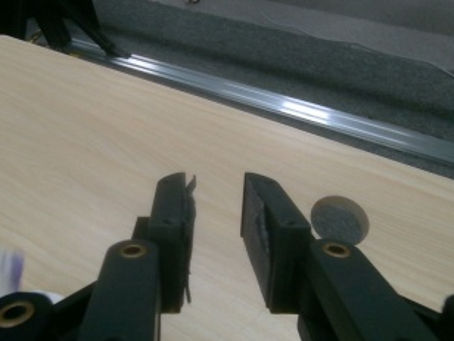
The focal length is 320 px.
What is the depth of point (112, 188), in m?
0.326
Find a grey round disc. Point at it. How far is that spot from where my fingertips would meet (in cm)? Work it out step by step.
Where the fingertips would meet: at (210, 195), depth ≈ 11.2 cm
Grey round disc: at (339, 220), depth ≈ 29.3 cm
Ahead = object depth − fingertip depth = 29.3 − 11.2 = 18.1 cm
Right of the fingertips ≈ 13.3 cm
Down from the fingertips ≈ 3.4 cm
Distance = √(ahead² + right² + down²) = √(18.1² + 13.3² + 3.4²) = 22.7 cm
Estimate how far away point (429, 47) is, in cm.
125.8
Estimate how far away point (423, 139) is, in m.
1.042
